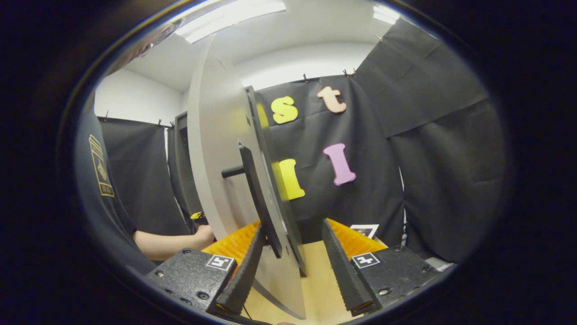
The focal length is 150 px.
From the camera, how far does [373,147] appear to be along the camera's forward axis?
1.039 m

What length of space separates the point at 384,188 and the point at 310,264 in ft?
2.661

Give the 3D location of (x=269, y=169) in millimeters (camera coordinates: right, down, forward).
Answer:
(-69, 11, 471)

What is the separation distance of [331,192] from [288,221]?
1.840 feet

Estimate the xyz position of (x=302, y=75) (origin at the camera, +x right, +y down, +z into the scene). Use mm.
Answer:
(124, -1112, 1282)

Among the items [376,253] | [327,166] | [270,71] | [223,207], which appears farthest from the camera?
[270,71]

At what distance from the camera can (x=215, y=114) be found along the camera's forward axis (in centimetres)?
18.1

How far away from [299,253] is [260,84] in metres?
1.654

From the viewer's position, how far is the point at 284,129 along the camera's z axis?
1.172 meters

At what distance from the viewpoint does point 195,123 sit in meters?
0.130

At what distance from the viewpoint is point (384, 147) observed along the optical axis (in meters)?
1.022

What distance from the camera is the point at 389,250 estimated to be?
6.1 centimetres

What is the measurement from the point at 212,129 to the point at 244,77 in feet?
5.527

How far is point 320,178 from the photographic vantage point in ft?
3.268

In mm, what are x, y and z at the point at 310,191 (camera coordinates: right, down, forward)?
(137, 198, 972)

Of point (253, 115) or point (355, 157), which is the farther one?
point (355, 157)

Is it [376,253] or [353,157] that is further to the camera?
[353,157]

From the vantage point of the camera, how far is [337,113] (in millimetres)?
1154

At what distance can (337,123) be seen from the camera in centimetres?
113.0

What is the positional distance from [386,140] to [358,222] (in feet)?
2.591

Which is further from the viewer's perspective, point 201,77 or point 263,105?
point 263,105

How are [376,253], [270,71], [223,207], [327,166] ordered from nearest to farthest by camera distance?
[376,253] → [223,207] → [327,166] → [270,71]

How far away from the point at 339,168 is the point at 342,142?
0.239 metres
